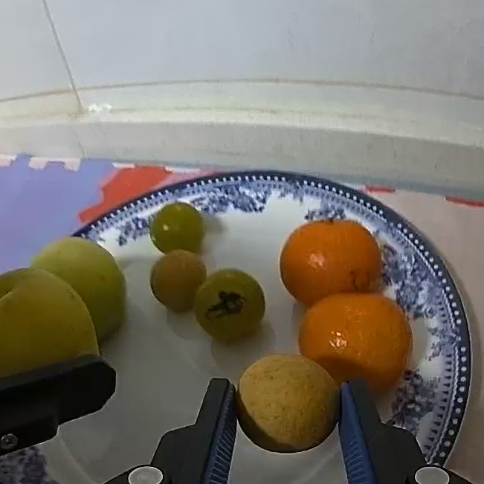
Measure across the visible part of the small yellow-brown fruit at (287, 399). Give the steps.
Physical size ≈ 2.6 cm
Endpoints: (287, 353), (287, 453)
Apparent size = 453 - 353 = 100 px
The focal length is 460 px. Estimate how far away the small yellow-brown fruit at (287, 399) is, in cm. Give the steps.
Distance = focal length × physical size / apparent size = 460 × 2.6 / 100 = 12.0 cm
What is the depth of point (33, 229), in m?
0.28
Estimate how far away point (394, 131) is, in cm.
22.1
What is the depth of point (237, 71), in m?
0.24
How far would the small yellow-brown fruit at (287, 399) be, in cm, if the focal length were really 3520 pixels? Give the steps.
Distance = focal length × physical size / apparent size = 3520 × 2.6 / 100 = 91.5 cm
